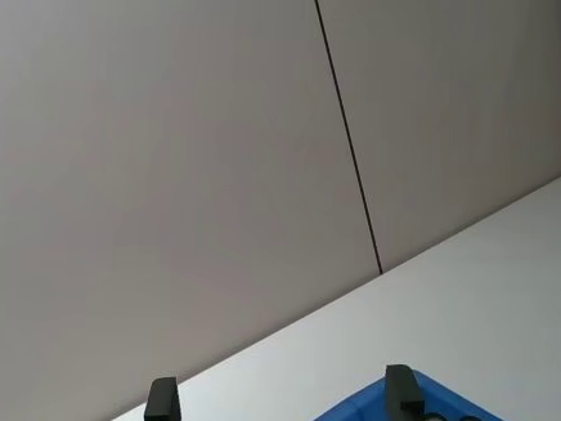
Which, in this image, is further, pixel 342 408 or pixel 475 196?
pixel 475 196

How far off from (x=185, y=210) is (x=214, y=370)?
17.2 centimetres

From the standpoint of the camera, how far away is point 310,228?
1.926 feet

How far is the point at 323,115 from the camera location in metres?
0.576

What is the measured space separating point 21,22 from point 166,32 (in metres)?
0.126

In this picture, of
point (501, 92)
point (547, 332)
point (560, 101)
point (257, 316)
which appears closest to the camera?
point (547, 332)

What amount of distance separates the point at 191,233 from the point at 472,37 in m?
0.448

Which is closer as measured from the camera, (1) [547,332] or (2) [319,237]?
(1) [547,332]

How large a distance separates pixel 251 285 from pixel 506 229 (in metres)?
0.360

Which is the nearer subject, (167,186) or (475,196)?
(167,186)

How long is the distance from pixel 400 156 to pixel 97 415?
45.3 cm

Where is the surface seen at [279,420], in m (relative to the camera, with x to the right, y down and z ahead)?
(-0.001, 0.184, 0.441)

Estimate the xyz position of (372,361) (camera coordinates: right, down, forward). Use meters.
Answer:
(0.088, 0.144, 0.489)

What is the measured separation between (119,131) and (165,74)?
0.071 meters

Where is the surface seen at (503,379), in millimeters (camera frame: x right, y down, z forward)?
(183, 139, 422)

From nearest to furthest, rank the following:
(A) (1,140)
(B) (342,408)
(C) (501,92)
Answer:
(B) (342,408) → (A) (1,140) → (C) (501,92)

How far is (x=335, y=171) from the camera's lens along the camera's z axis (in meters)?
0.595

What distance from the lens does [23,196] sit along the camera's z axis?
42.5 cm

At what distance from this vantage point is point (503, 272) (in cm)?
58.8

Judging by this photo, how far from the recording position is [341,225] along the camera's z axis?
610mm

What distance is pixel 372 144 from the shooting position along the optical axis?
0.618 m

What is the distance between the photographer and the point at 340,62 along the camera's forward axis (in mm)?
578

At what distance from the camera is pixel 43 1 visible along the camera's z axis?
0.419m
